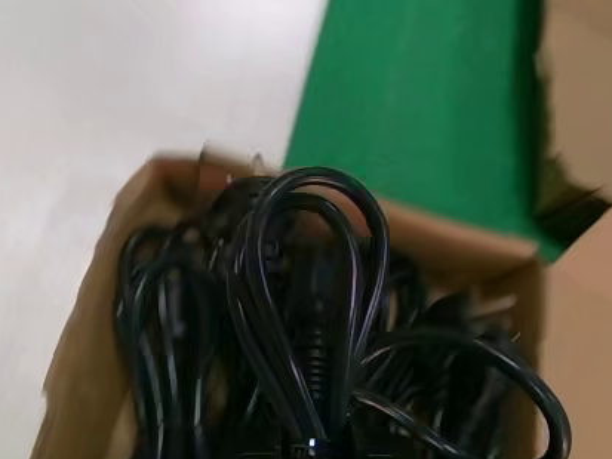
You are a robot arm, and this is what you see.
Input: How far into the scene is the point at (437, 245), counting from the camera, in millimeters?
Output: approx. 308 mm
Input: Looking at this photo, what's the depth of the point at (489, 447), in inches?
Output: approx. 10.8 in
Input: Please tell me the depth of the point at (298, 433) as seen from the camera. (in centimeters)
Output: approx. 13.6 cm
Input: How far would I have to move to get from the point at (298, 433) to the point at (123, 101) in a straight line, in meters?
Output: approx. 0.252 m
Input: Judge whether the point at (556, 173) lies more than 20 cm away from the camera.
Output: yes
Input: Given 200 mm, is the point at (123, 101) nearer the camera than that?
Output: no
